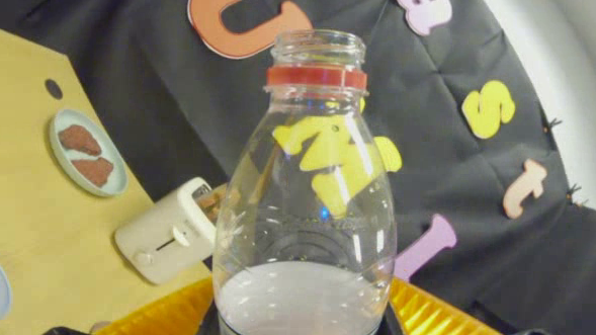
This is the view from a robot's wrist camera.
How far is the cream toaster at [169, 232] from where the picture was taken (centimetres)? Format: JSON -> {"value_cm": 46.7}
Compare the depth of the light green plate at [89, 152] and the bottle at [306, 245]. Which is farther? Format: JSON -> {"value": "light green plate"}
how far the spot at pixel [372, 70] from the light green plate at [89, 152]
(in centimetres) Format: JSON -> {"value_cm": 77.0}
What's the range from the camera to the spot at pixel [465, 11] (centimetres)? Format: JSON -> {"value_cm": 97.2}
